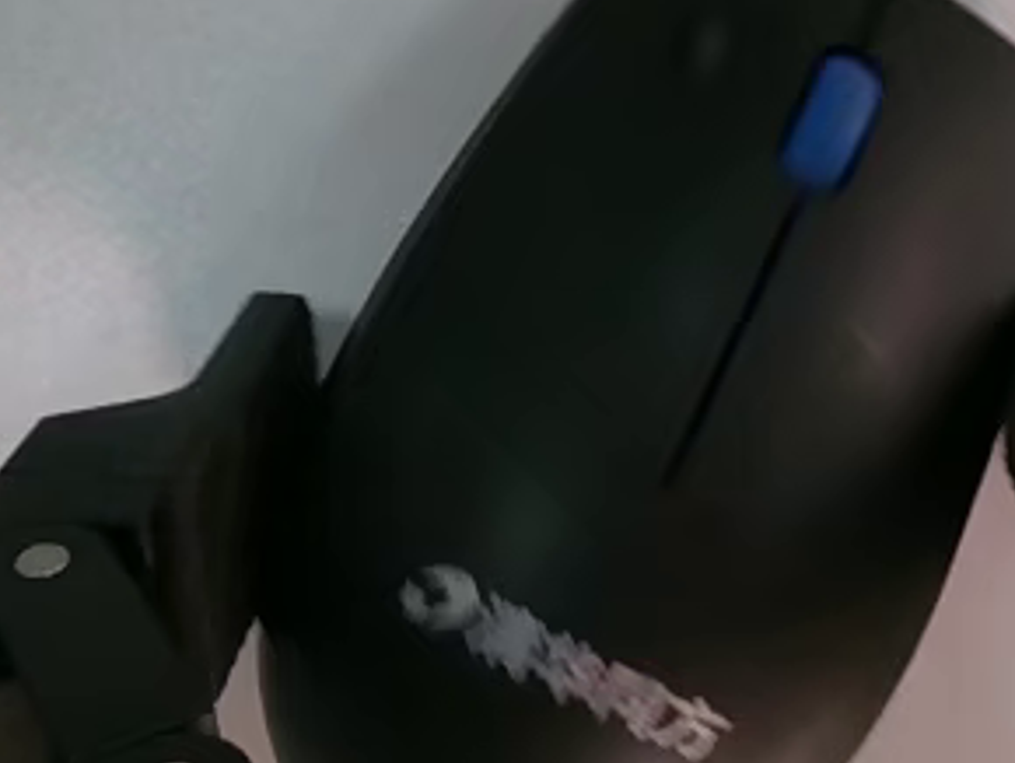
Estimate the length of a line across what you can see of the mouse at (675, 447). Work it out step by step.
Actual size ≈ 5.8 cm
Edge pixels: (371, 295), (944, 581)
Apparent size = √((944 - 371)² + (581 - 295)²) = 640 px
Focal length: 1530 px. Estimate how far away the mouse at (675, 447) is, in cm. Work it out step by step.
Distance from the camera = focal length × actual size / apparent size = 1530 × 5.8 / 640 = 13.9 cm
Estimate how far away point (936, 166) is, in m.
0.14
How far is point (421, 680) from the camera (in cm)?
12.8
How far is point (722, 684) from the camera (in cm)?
12.7
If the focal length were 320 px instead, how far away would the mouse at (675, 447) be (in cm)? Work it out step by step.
Distance from the camera = focal length × actual size / apparent size = 320 × 5.8 / 640 = 2.9 cm
